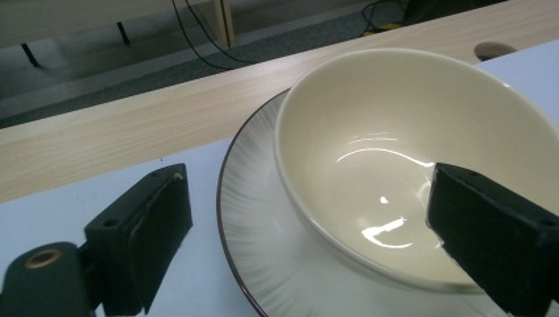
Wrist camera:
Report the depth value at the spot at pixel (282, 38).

Around 56.2 in.

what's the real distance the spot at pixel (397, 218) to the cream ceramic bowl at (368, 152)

Around 1.9 in.

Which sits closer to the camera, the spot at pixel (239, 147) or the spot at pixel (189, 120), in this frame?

The spot at pixel (239, 147).

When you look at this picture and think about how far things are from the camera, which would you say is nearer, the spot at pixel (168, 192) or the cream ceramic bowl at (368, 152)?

The spot at pixel (168, 192).

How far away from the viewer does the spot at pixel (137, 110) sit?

Around 10.5 in.

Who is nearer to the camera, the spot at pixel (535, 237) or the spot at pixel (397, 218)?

The spot at pixel (535, 237).

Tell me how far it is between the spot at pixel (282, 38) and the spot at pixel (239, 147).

Around 54.6 in.

